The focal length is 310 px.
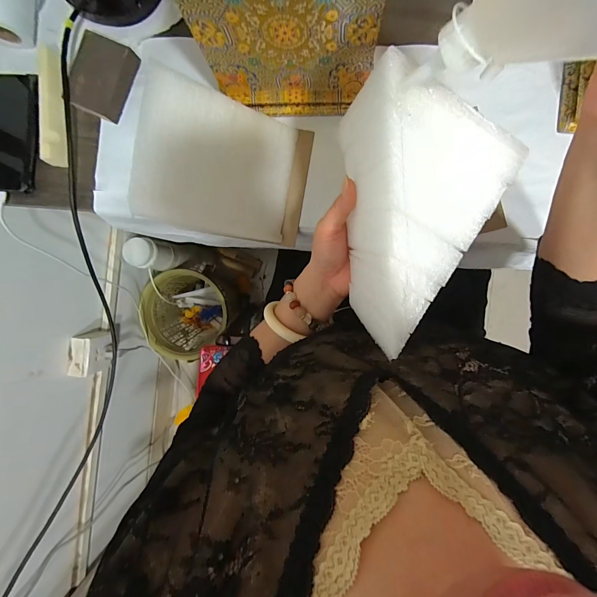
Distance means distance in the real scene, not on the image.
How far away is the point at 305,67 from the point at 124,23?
31.1 cm

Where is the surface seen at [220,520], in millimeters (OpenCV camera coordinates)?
(-46, 131, 196)

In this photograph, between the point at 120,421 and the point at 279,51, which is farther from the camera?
the point at 120,421

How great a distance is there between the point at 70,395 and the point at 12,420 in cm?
12.0

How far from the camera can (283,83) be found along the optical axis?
1.195 ft

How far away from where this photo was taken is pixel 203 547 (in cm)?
18.4

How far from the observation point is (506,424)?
0.741 feet

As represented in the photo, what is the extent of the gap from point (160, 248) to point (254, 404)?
699 millimetres

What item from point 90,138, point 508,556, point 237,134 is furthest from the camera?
point 90,138

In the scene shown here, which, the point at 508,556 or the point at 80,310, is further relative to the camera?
the point at 80,310

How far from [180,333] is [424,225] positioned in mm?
996

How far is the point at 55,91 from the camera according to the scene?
419mm

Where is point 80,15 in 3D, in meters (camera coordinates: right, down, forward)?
(-0.306, -0.401, 0.425)

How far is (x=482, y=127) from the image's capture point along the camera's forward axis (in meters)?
0.18

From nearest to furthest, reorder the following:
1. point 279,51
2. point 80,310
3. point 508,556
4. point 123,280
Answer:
point 508,556 < point 279,51 < point 80,310 < point 123,280

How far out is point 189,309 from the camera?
3.678 ft

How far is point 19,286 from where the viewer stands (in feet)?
1.89

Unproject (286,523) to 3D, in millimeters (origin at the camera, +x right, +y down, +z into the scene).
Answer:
(-6, 128, 188)

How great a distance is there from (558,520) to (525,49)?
0.799 feet

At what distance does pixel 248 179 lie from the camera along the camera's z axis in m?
0.39

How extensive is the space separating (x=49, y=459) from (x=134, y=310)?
368 millimetres

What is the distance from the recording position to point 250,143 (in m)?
0.38

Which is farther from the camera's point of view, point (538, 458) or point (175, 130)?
point (175, 130)
